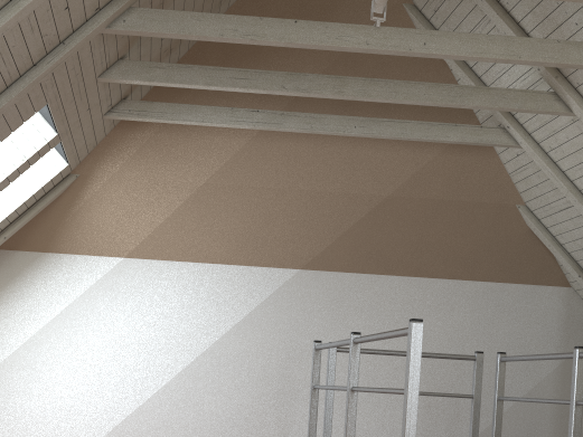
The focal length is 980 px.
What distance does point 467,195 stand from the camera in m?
5.59

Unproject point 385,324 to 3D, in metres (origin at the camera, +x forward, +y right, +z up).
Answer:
(5.74, 0.54, -0.61)

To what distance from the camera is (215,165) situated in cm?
538

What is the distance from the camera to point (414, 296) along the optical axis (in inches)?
228

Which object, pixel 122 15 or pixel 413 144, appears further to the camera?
pixel 413 144

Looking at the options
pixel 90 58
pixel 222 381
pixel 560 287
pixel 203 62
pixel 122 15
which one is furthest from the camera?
pixel 560 287

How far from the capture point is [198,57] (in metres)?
5.10

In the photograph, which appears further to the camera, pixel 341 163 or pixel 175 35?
pixel 341 163

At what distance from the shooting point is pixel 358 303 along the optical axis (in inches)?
226

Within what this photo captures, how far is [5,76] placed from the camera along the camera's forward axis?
343 centimetres

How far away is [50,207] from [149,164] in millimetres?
602

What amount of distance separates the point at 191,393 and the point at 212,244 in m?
0.86

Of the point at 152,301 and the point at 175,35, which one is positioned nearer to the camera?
the point at 175,35

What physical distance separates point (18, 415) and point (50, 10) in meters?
2.82

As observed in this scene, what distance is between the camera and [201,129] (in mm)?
5271

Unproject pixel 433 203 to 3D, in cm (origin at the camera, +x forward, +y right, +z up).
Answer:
(560, 77, 7)

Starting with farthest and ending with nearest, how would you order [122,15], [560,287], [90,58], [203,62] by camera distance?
[560,287] > [203,62] > [90,58] > [122,15]

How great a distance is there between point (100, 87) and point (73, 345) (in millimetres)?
1688

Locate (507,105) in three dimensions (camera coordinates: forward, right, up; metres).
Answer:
(4.51, 0.92, 0.47)

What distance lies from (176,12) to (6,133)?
837 millimetres

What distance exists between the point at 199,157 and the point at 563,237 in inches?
79.1

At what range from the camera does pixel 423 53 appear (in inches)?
152

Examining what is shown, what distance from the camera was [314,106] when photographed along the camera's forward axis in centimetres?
528
